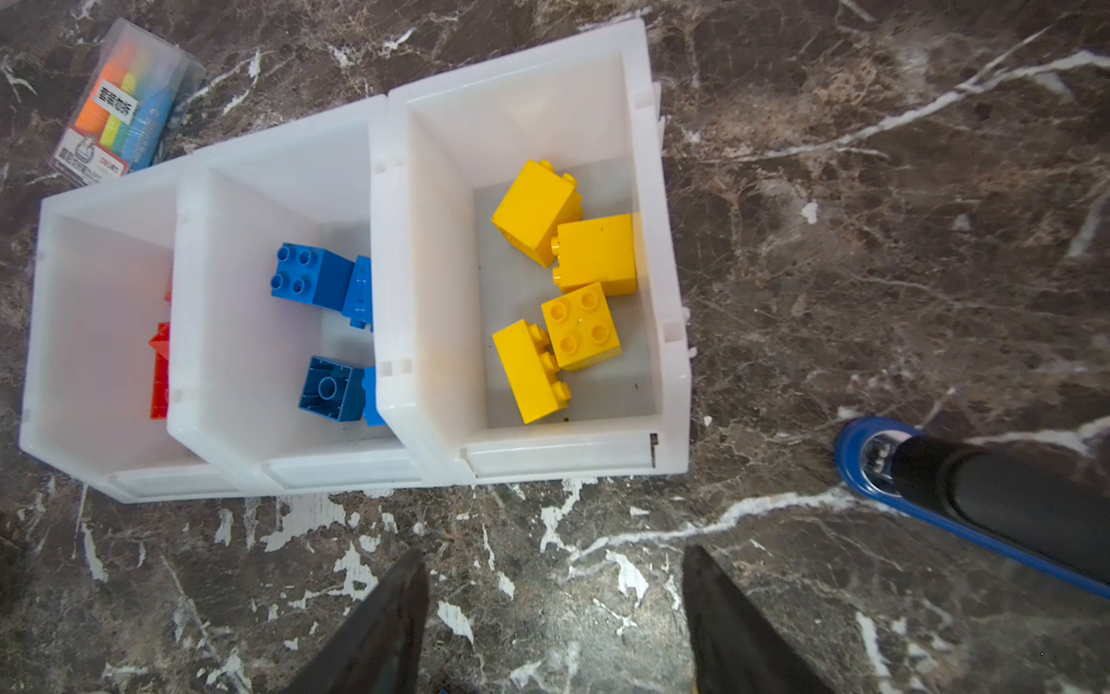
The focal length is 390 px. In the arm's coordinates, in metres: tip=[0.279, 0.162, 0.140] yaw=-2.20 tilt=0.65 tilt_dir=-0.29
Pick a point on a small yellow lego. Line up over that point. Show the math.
Small yellow lego: at (576, 314)
Where the gripper would land: (606, 475)
Offset right in the picture ≈ -0.008 m
Offset up in the picture ≈ 0.079 m
Picture right, in the arm's axes = (cos(yaw), sin(yaw)) = (cos(-2.20), sin(-2.20)) = (-0.589, -0.808)
Picture up, in the arm's axes = (-sin(yaw), cos(yaw)) = (0.808, -0.589)
Move = offset right * picture right + offset up * picture up = -0.008 * (-0.589, -0.808) + 0.079 * (0.808, -0.589) = (0.069, -0.040) m
Target = tip + move = (0.279, 0.162) + (0.069, -0.040) = (0.348, 0.122) m
Distance to move = sqrt(0.069^2 + (-0.040)^2) = 0.080 m
Lined up already (within 0.02 m)? 0.080 >= 0.02, so no
